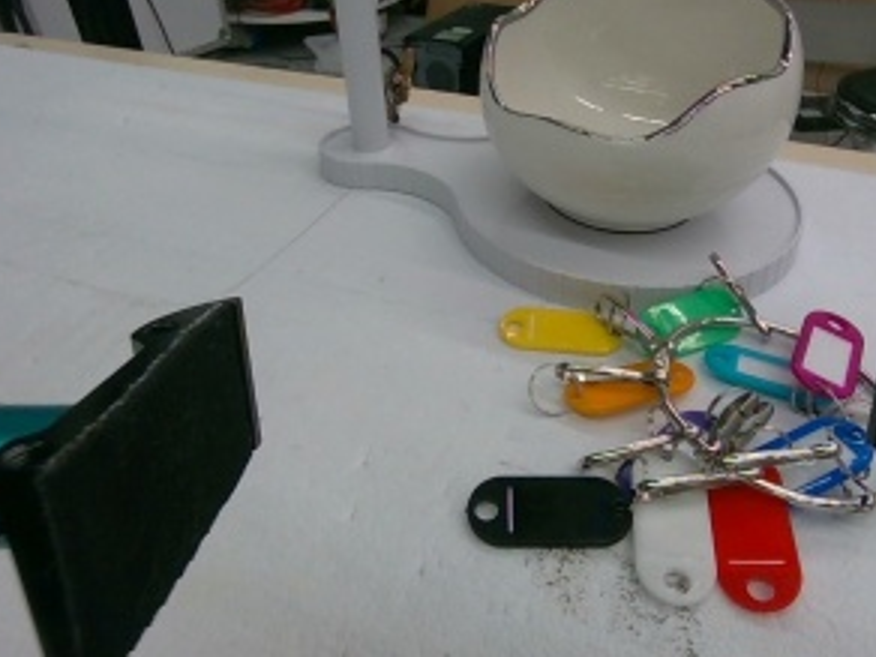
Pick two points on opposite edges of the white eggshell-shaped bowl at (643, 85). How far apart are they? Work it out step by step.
Physical size ≈ 12.5 cm
Edges: (494, 142), (799, 32)
Size in the image = sqrt((799 - 494)^2 + (142 - 32)^2) = 324 px
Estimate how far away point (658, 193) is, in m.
0.253
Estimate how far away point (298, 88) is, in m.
0.481
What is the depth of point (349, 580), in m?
0.175
